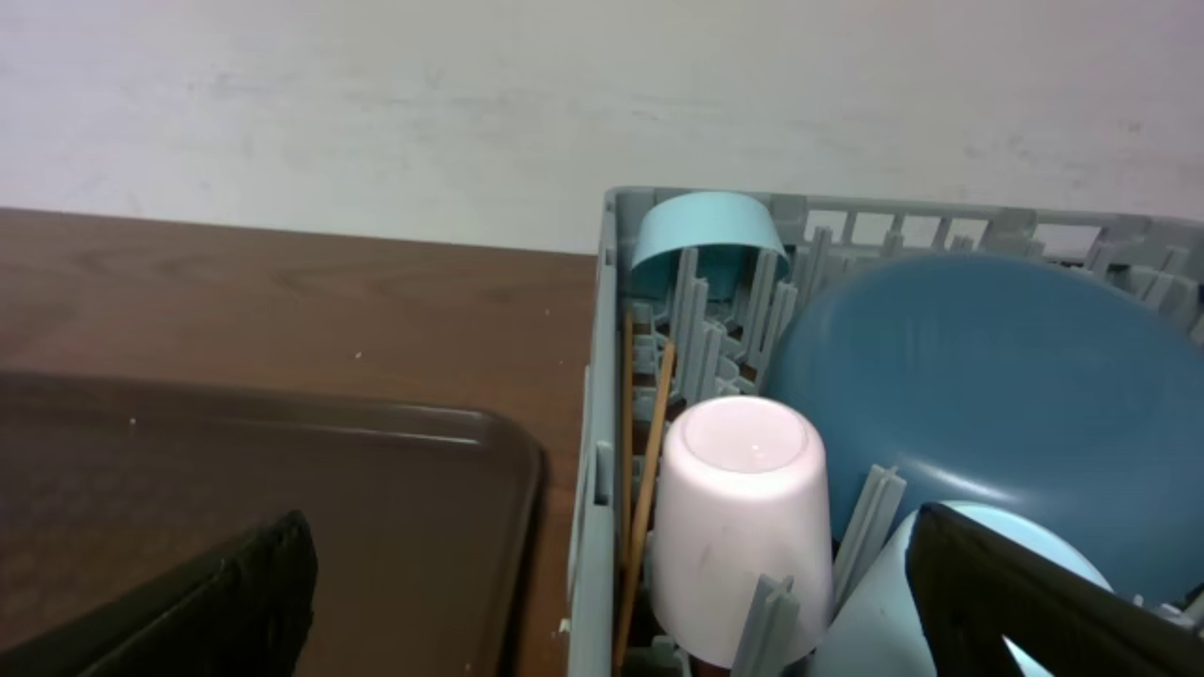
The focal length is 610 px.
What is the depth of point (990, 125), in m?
0.522
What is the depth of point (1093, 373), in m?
0.248
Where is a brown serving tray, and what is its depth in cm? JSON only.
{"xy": [147, 467], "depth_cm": 33.4}
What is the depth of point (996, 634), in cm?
7.9
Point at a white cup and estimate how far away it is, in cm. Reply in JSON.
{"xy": [742, 489], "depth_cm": 19.7}
